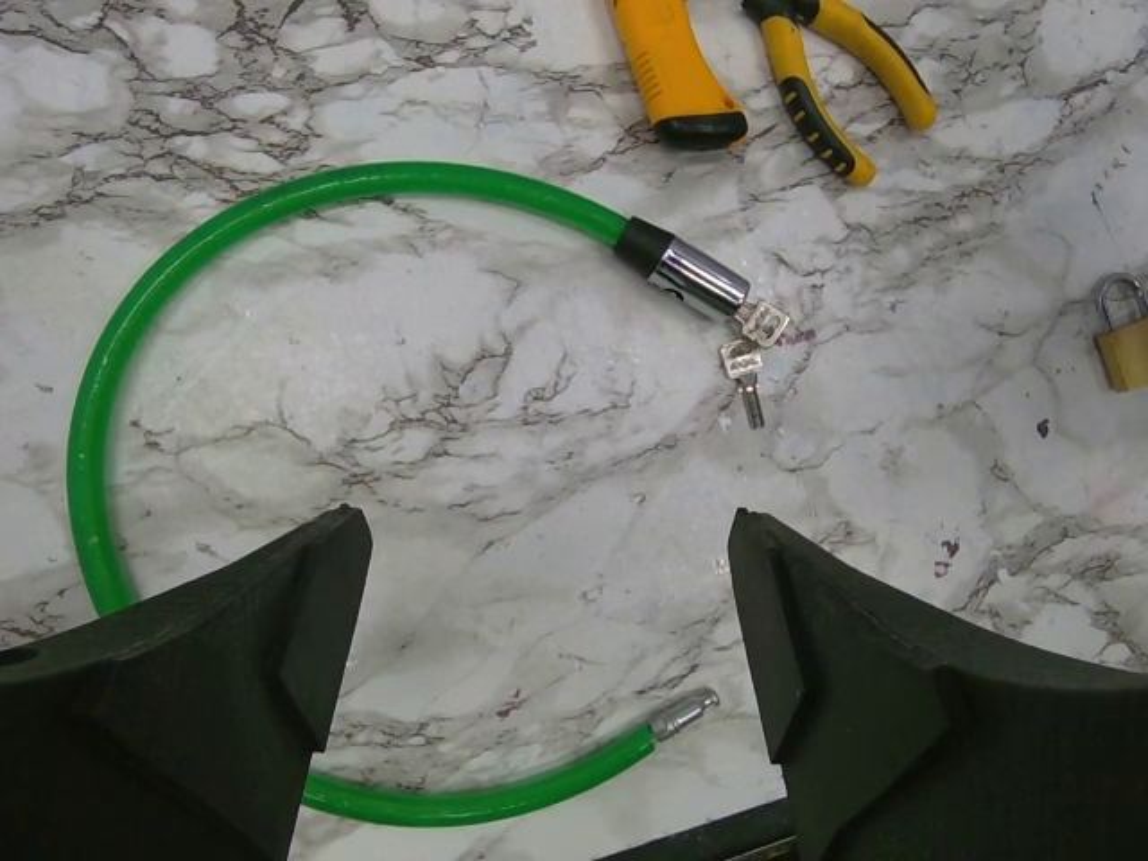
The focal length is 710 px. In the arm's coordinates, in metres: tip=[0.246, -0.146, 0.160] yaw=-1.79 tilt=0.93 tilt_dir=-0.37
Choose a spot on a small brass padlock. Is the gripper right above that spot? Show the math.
Small brass padlock: pixel (1121, 345)
Spot straight below the gripper: (490, 499)
Gap right in the image ≈ 0.311 m
Gap up in the image ≈ 0.075 m
Image right, in the arm's axes = (cos(yaw), sin(yaw)) = (cos(-1.79), sin(-1.79)) = (-0.217, -0.976)
Image up, in the arm's axes = (-sin(yaw), cos(yaw)) = (0.976, -0.217)
Move = gap right × image right + gap up × image up = 0.311 × (-0.217, -0.976) + 0.075 × (0.976, -0.217) = (0.006, -0.320) m
Target = tip + move = (0.246, -0.146) + (0.006, -0.320) = (0.252, -0.466) m
Length of the move = √(0.006² + (-0.320)²) = 0.320 m
Lined up (within 0.02 m)? 0.320 ≥ 0.02, so no
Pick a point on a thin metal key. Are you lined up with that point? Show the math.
Thin metal key: pixel (743, 359)
Spot straight below the gripper: (490, 499)
Gap right in the image ≈ 0.111 m
Gap up in the image ≈ 0.062 m
Image right, in the arm's axes = (cos(yaw), sin(yaw)) = (cos(-1.79), sin(-1.79)) = (-0.217, -0.976)
Image up, in the arm's axes = (-sin(yaw), cos(yaw)) = (0.976, -0.217)
Move = gap right × image right + gap up × image up = 0.111 × (-0.217, -0.976) + 0.062 × (0.976, -0.217) = (0.036, -0.122) m
Target = tip + move = (0.246, -0.146) + (0.036, -0.122) = (0.282, -0.268) m
Length of the move = √(0.036² + (-0.122)²) = 0.127 m
Lined up (within 0.02 m)? 0.127 ≥ 0.02, so no
